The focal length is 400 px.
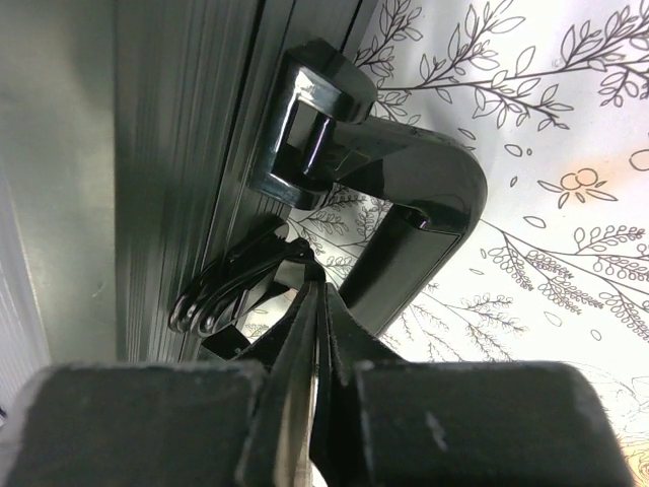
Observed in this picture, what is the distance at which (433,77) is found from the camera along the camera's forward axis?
0.380 feet

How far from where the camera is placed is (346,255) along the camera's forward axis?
16.7cm

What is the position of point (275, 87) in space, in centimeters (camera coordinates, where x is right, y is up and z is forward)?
(-1.0, 3.4, 8.5)

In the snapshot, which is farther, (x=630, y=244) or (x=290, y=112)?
(x=630, y=244)

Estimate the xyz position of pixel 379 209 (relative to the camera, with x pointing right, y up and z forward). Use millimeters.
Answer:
(21, 13, 148)

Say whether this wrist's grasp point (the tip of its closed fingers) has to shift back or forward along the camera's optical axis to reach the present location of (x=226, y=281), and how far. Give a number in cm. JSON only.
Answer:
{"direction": "back", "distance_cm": 2.9}

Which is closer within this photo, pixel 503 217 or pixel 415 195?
pixel 415 195

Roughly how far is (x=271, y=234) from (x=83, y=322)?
0.215 ft

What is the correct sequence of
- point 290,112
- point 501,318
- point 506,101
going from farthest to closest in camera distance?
point 501,318 > point 506,101 > point 290,112

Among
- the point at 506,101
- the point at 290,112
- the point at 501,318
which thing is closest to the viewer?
the point at 290,112

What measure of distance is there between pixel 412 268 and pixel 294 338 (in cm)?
5.8

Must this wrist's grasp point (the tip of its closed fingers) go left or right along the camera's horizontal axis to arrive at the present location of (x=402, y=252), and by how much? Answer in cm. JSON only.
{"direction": "right", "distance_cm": 2.7}

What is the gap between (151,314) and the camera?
0.102 metres

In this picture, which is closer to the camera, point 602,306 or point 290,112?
point 290,112

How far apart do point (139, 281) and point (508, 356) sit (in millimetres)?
133

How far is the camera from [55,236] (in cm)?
6.8

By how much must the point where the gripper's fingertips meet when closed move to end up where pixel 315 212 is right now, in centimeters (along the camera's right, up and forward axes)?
(-0.1, 3.1, 1.4)

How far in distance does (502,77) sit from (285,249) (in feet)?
0.278

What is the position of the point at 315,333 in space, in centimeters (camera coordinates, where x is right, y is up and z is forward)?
(-0.2, -2.0, 9.1)

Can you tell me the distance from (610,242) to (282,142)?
9.8cm

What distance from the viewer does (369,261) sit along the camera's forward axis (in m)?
0.132

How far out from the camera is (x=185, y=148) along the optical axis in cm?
7.2

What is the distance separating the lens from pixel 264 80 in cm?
8.1

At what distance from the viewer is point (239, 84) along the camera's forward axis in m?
0.075

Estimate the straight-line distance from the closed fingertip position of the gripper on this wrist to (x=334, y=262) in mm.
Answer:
26

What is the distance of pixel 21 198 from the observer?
0.201ft

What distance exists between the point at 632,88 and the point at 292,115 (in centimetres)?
8.2
